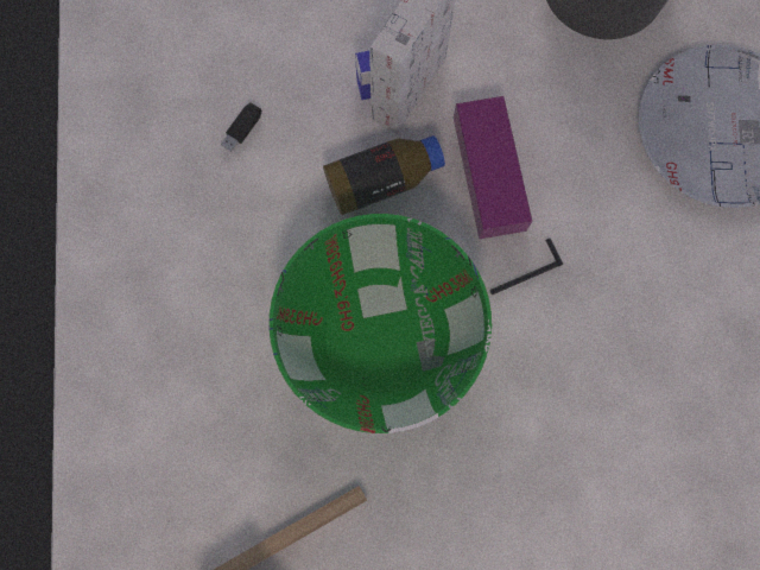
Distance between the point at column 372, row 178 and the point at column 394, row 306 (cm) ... 11.6
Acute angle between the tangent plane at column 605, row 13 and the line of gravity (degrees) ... 3
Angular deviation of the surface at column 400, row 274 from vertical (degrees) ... 38
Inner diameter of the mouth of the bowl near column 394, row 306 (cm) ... 17.0
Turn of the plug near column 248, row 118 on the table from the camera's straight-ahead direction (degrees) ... 32
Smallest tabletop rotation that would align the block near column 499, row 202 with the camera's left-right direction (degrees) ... 80
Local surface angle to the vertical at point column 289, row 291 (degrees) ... 12
